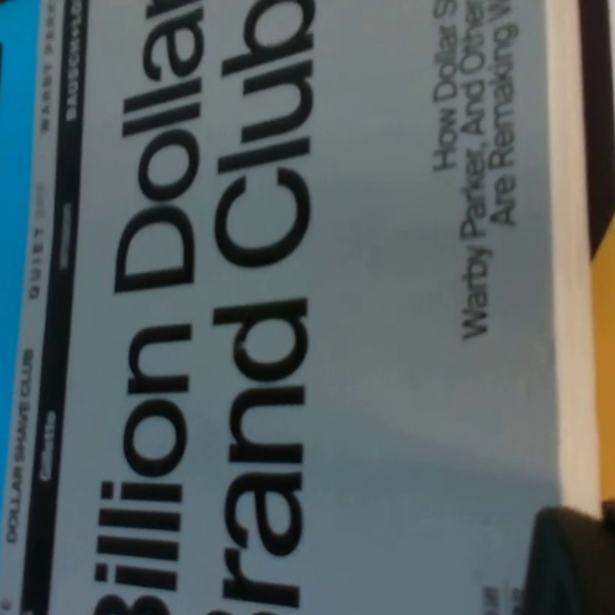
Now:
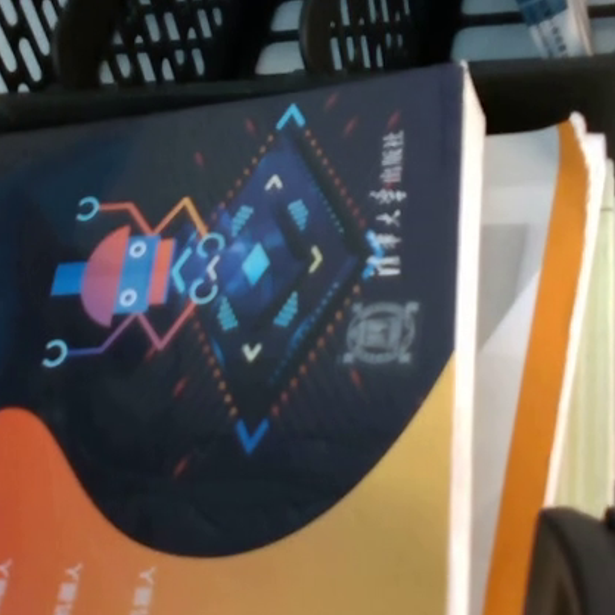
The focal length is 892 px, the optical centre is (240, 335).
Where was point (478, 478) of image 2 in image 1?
out of view
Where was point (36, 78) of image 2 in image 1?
out of view
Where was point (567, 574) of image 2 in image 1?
on the gripper
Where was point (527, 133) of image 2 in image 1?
out of view
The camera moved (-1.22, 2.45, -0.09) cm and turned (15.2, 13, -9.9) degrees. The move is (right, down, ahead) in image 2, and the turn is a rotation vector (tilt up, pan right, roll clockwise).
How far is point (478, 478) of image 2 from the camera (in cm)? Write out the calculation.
Match in image 1: out of view, so can't triangulate
Depth by eye ≈ 18.0 cm
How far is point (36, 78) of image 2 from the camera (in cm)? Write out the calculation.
Match in image 1: out of view, so can't triangulate
Depth by eye ≈ 37.4 cm
